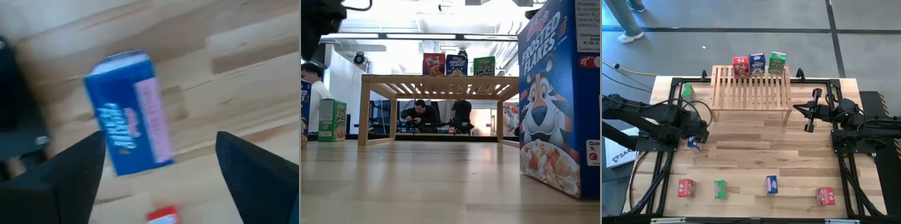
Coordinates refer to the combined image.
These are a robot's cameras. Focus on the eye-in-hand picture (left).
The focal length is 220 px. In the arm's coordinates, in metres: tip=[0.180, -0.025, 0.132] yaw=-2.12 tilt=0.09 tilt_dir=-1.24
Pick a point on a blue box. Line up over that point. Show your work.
Blue box: pixel (128, 112)
Spot straight below the gripper: (157, 121)
Offset right in the picture ~ -0.018 m
Offset up in the picture ~ 0.007 m
Picture right, in the arm's axes = (cos(yaw), sin(yaw)) = (cos(-2.12), sin(-2.12)) = (-0.522, -0.853)
Picture up, in the arm's axes = (-sin(yaw), cos(yaw)) = (0.853, -0.522)
Move = offset right * picture right + offset up * picture up = -0.018 * (-0.522, -0.853) + 0.007 * (0.853, -0.522) = (0.015, 0.012) m
New position = tip + move = (0.180, -0.025) + (0.015, 0.012) = (0.195, -0.013) m
Length of the move = sqrt(0.015**2 + 0.012**2) = 0.019 m
Lined up already (within 0.02 m)? 0.019 < 0.02, so yes
